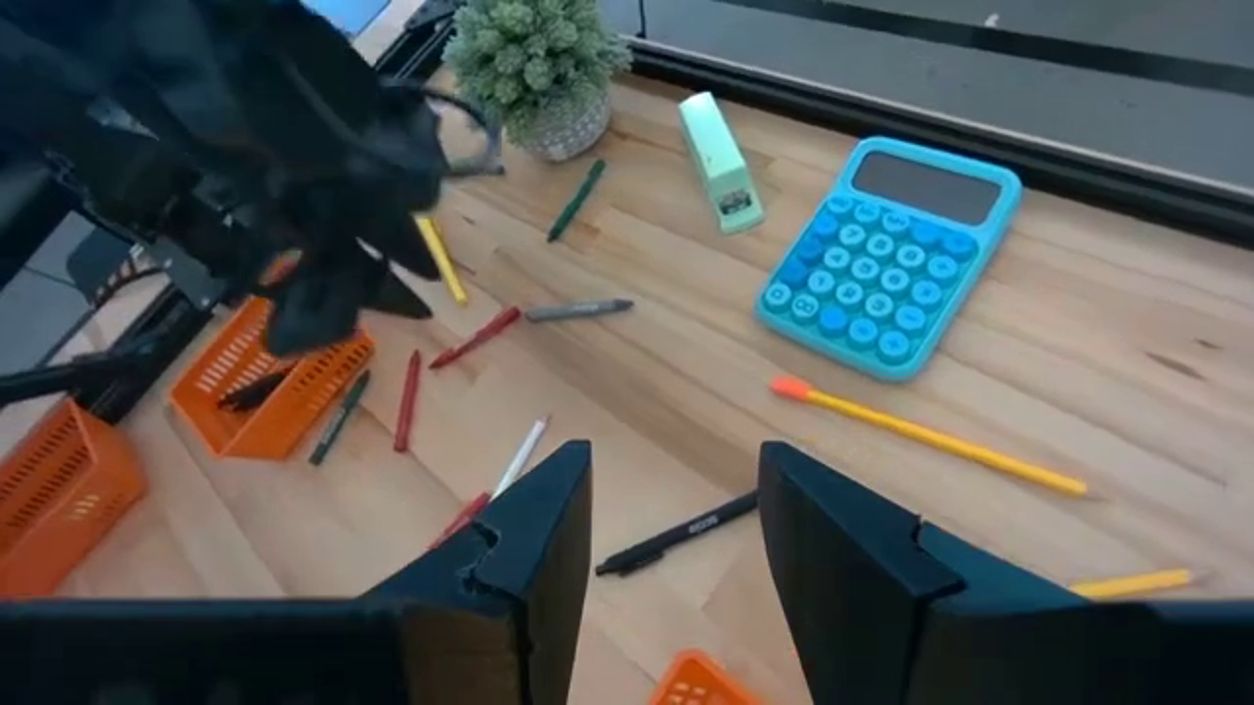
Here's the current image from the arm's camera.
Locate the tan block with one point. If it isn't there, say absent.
absent
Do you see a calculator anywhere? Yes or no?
yes
